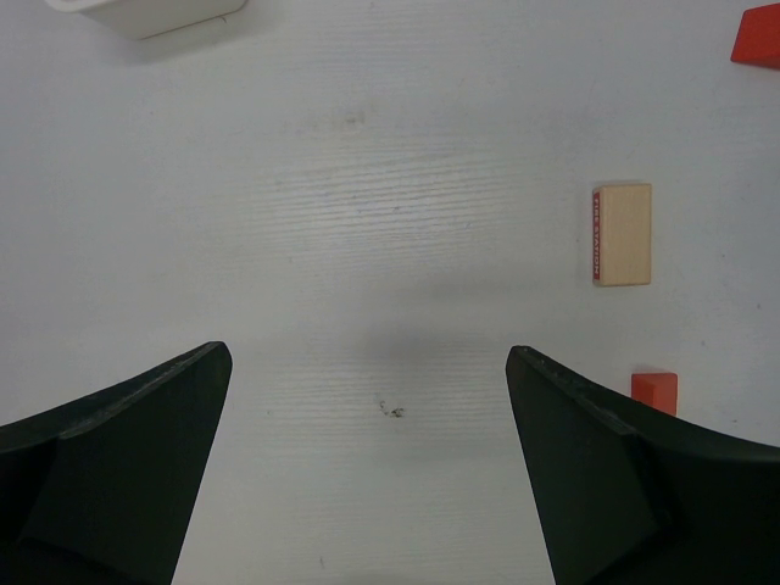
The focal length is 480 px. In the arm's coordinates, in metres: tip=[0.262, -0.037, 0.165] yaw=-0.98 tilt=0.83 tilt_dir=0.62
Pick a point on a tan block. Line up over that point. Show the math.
Tan block: at (623, 234)
Going straight down, the gripper lands at: (385, 313)
Gap right in the image ≈ 0.140 m
Gap up in the image ≈ 0.048 m
Image right, in the arm's axes = (cos(yaw), sin(yaw)) = (cos(-0.98), sin(-0.98)) = (0.557, -0.830)
Image up, in the arm's axes = (-sin(yaw), cos(yaw)) = (0.830, 0.557)
Move = gap right * image right + gap up * image up = 0.140 * (0.557, -0.830) + 0.048 * (0.830, 0.557) = (0.118, -0.089) m
New position = tip + move = (0.262, -0.037) + (0.118, -0.089) = (0.380, -0.126) m
Distance to move = sqrt(0.118^2 + (-0.089)^2) = 0.148 m
Already lined up (within 0.02 m)? 0.148 >= 0.02, so no
